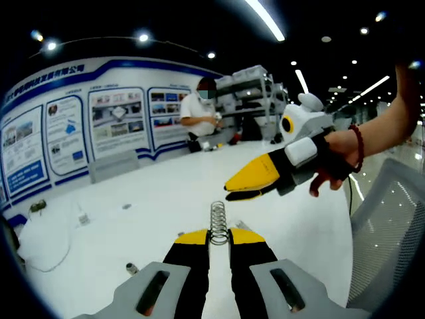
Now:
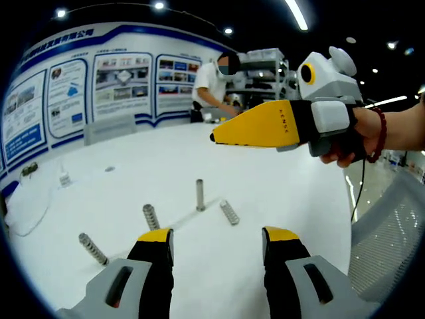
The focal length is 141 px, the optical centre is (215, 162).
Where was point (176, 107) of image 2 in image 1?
[173, 139]
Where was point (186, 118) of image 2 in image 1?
[184, 148]
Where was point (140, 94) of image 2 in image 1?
[136, 129]
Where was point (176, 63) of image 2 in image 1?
[167, 95]
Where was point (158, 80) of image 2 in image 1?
[152, 113]
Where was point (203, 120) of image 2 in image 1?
[201, 149]
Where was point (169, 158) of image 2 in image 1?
[180, 191]
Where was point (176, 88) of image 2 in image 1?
[170, 119]
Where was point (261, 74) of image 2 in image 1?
[248, 93]
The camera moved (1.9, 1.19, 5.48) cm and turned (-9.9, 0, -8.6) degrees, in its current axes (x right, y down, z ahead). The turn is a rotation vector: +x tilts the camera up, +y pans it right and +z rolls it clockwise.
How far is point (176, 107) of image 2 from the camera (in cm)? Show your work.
Match in image 1: (173, 139)
Lens distortion: too large to triangulate
Depth by eye ≈ 228.6 cm
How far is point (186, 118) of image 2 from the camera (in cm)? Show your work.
Match in image 1: (184, 148)
Lens distortion: small
With the camera's turn undone = (184, 148) rotated by (9.9, 0, 8.6) degrees = (187, 118)
Parallax in x = 187 − 186 = 1 px, too small to triangulate
Depth by eye ≈ 253.7 cm
